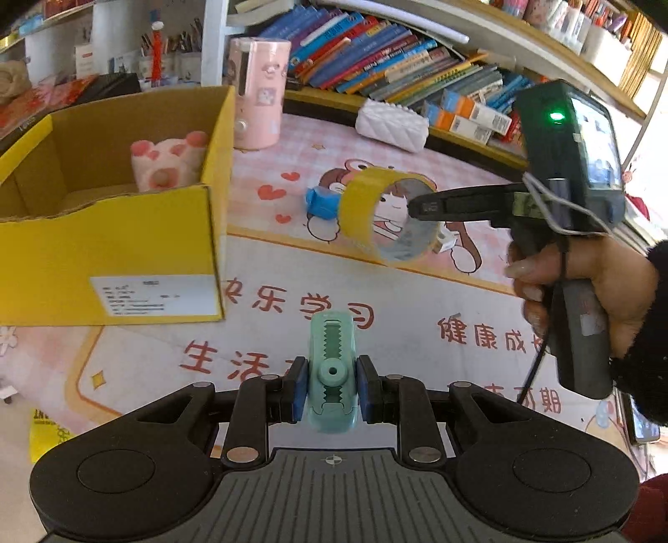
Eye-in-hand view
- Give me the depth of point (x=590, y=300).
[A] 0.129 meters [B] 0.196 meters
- [A] 0.129 meters
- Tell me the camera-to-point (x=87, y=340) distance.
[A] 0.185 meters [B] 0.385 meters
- [A] 0.185 meters
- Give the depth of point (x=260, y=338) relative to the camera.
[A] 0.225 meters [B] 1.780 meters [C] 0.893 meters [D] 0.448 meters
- [A] 0.225 meters
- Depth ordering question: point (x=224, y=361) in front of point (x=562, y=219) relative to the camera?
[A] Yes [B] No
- [B] No
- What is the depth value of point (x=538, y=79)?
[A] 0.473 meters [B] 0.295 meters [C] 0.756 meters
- [A] 0.473 meters
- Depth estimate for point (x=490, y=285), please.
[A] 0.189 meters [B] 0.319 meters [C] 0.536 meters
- [B] 0.319 meters
